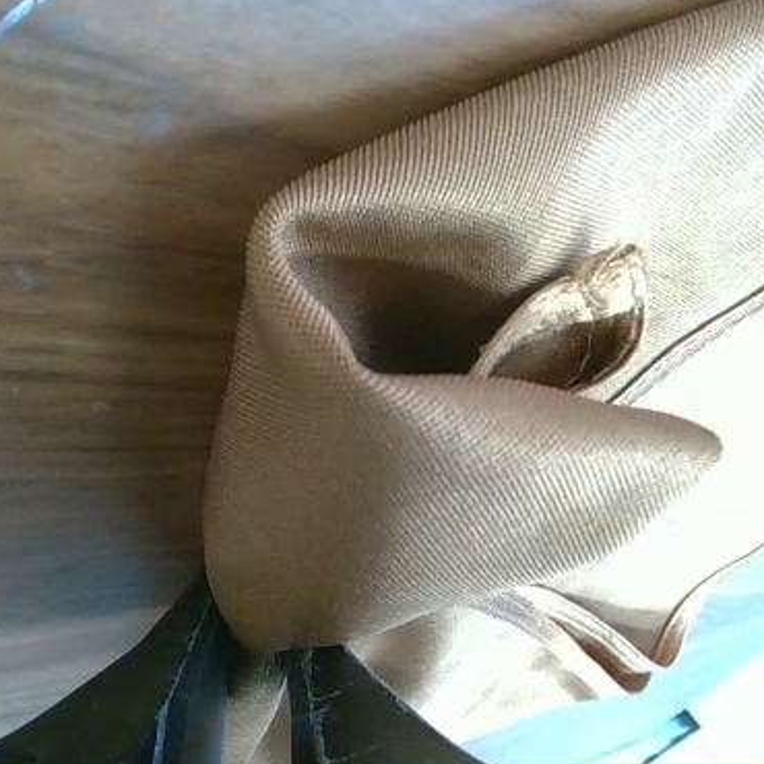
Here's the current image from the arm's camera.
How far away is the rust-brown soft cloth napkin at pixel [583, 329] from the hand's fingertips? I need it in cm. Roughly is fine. 7 cm from the fingertips.
